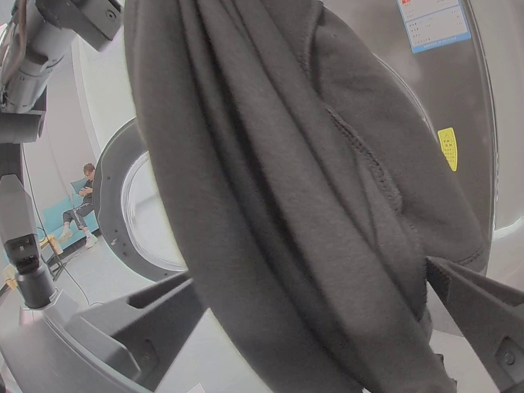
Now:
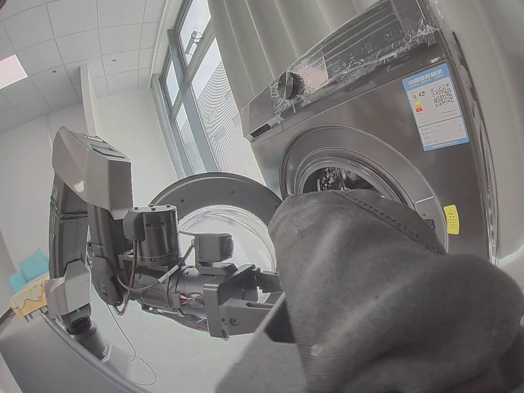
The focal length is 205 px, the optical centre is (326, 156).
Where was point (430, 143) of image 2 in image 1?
[421, 42]
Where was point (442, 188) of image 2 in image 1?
[437, 106]
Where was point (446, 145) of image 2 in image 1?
[441, 44]
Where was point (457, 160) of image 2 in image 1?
[456, 64]
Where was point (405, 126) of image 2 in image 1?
[389, 24]
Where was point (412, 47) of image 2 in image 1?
out of view
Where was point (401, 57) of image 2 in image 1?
out of view
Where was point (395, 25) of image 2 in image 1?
out of view
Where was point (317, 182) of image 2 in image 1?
hidden
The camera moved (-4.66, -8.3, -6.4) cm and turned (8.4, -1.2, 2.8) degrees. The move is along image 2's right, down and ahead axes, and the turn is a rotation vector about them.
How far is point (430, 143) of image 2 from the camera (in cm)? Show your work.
Same point in image 1: (421, 42)
Lens distortion: too large to triangulate
Depth ≈ 27.8 cm
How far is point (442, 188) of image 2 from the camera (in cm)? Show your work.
Same point in image 1: (437, 106)
Lens distortion: too large to triangulate
Depth ≈ 28.6 cm
